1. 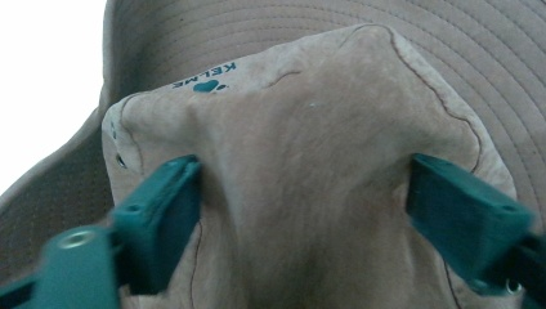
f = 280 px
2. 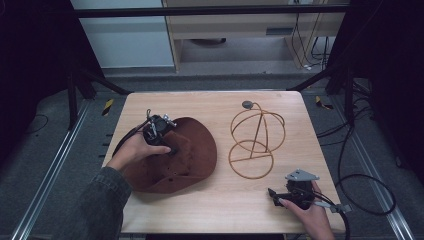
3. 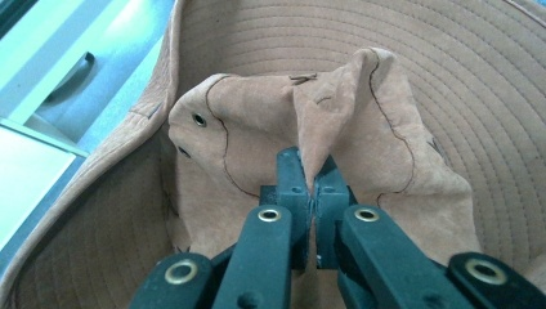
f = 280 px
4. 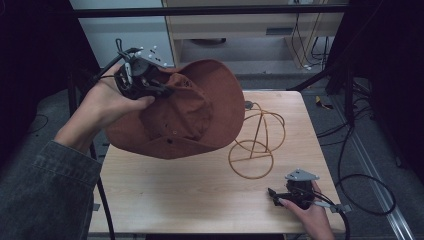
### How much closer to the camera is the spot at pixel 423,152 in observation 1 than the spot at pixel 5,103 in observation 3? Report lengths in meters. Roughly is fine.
0.98 m.

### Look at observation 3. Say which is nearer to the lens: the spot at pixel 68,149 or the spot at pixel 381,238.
The spot at pixel 381,238.

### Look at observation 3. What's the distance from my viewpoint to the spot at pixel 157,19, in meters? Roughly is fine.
1.67 m.

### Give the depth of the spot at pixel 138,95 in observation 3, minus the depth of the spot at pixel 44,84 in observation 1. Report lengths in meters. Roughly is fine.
1.28 m.

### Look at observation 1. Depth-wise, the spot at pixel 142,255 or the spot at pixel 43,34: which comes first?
The spot at pixel 142,255.

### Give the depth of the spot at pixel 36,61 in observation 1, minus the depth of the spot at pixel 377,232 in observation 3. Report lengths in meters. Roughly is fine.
0.14 m.

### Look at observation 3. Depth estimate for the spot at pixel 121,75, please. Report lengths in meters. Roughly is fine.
1.57 m.

